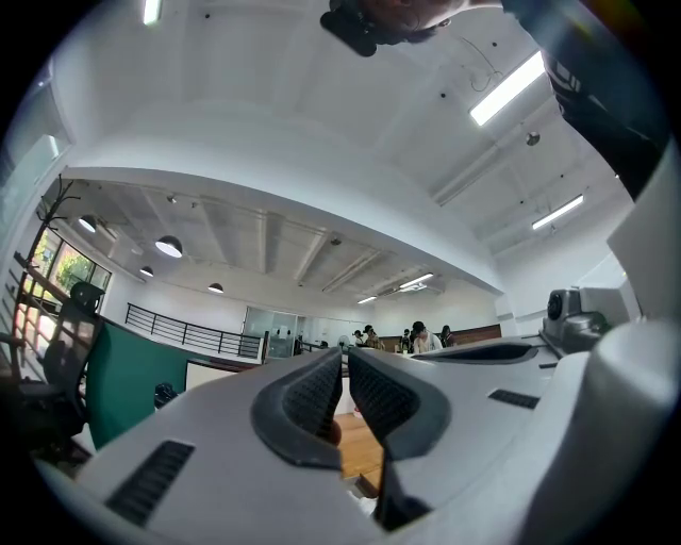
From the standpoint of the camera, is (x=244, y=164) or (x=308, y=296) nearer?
(x=244, y=164)

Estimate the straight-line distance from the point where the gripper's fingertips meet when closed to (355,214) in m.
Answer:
1.404

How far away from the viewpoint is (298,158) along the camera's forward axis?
53.44 inches

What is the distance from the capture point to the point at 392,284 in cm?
521.0

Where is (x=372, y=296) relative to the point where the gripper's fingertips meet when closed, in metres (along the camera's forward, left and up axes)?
(5.688, -1.117, -0.839)

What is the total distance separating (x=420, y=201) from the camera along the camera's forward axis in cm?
214.7

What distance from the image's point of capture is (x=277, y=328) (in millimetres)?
5671

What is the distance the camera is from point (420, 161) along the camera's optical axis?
6.672 ft

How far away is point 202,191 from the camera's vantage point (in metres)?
0.980

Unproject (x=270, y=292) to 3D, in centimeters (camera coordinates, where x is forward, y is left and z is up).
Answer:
(566.7, 266.5, -74.5)

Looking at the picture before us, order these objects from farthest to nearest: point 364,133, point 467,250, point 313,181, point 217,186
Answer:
point 467,250 > point 364,133 > point 313,181 > point 217,186

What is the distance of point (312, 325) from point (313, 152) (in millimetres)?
5517

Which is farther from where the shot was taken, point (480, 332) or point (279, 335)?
point (279, 335)

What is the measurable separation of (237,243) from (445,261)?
4.970 m

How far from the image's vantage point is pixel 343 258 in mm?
4706

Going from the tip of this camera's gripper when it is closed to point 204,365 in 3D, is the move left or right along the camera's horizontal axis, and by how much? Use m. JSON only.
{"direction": "left", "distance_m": 0.643}

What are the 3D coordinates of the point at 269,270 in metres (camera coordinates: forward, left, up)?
(5.608, 2.671, 0.049)

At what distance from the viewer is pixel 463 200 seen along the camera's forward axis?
7.954ft

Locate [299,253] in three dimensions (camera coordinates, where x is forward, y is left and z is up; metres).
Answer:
(4.626, 1.263, 0.543)

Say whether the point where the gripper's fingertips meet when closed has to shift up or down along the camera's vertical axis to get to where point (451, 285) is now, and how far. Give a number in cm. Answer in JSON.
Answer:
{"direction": "down", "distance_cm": 38.0}

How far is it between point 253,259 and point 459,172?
18.928 feet

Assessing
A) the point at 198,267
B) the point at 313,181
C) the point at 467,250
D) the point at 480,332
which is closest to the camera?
the point at 313,181

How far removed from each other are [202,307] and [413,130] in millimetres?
7305

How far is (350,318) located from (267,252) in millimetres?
3772

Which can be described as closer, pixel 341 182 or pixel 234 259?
pixel 341 182

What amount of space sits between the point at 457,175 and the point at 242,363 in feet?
11.629

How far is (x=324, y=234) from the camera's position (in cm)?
353.9
